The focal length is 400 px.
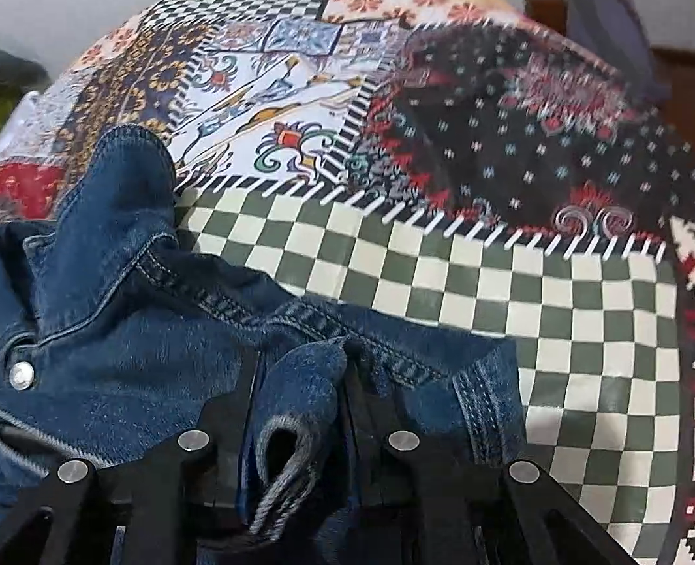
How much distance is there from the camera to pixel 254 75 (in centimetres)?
34.1

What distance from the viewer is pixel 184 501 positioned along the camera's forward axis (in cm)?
6.0

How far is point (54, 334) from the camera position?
0.159 meters

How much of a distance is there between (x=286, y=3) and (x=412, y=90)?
27.6cm

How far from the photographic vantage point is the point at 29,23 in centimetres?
89.0

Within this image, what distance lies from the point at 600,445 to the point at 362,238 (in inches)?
5.60

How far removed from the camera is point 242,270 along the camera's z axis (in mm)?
167

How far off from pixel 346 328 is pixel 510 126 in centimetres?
16.6

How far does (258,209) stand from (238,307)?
0.198 ft

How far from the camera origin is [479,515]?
0.070 metres

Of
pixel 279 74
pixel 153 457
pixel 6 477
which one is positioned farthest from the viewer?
pixel 279 74

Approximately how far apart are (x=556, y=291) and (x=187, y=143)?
0.240m

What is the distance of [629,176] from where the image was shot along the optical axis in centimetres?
18.3

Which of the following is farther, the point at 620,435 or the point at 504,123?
the point at 504,123

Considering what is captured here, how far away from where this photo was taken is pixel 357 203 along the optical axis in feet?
0.640

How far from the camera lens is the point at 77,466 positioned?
0.199 feet

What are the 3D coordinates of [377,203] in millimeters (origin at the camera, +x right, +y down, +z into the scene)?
(15, -39, 196)

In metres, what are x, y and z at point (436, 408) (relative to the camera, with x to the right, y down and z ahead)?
(0.031, 0.043, 0.131)

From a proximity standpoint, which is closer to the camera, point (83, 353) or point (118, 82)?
point (83, 353)

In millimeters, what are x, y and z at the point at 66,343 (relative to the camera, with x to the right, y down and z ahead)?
(-131, 32, 155)

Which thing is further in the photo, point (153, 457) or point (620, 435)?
point (620, 435)

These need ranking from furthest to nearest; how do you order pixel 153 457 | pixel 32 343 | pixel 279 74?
pixel 279 74, pixel 32 343, pixel 153 457

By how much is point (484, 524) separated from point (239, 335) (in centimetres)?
10.9
